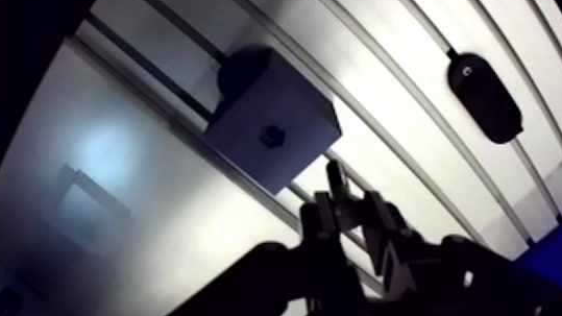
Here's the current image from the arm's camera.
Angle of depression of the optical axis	65 deg
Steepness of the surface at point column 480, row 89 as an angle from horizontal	12 deg
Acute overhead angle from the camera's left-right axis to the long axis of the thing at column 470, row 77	44 deg
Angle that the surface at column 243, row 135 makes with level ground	1 deg
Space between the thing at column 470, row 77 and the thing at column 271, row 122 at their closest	11.2 centimetres
